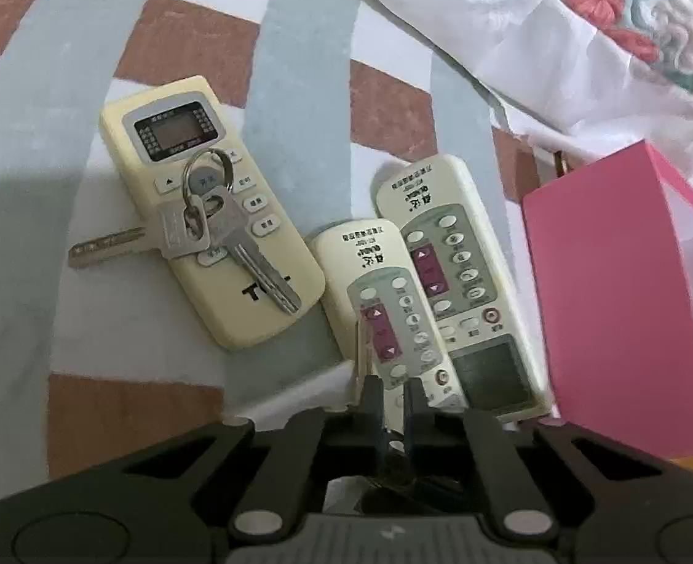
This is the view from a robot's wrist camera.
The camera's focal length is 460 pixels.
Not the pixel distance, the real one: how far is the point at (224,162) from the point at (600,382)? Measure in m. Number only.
0.251

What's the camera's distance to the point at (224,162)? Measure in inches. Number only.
7.3

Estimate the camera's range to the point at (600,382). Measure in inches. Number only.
10.1

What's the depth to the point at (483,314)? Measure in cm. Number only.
21.6

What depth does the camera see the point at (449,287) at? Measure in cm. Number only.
22.5

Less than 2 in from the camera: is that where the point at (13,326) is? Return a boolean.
false

